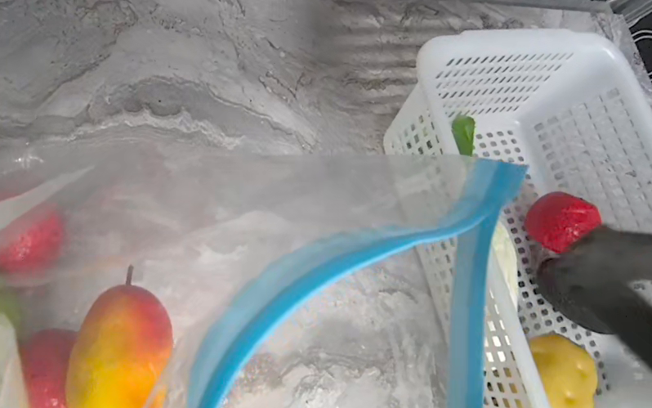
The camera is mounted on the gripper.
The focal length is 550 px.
Input: What's the distance to the surface at (18, 267) from the camera position? Tell me briefly.
Output: 29.7 cm.
Input: Could you tell me how far apart the surface at (624, 21) and the surface at (18, 267) really are? Tell me briefly.
Output: That's roughly 90.5 cm.
Input: What's the distance from my viewpoint to the surface at (24, 29)? Tell me briefly.
Output: Somewhere near 38.4 cm.
